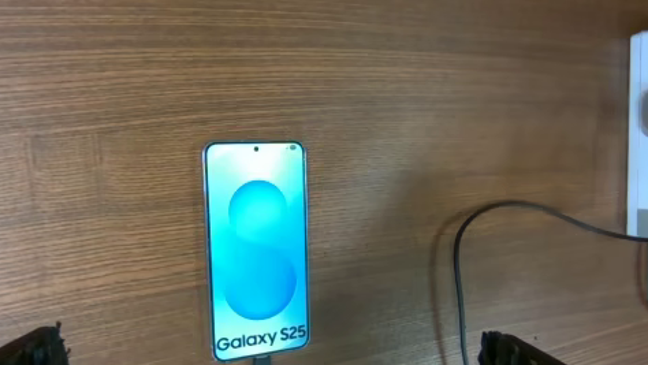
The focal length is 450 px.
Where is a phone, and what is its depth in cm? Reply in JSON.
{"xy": [254, 170], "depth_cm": 29.5}
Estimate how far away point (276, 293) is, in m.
0.305
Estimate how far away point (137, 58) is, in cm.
27.3
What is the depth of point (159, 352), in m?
0.287
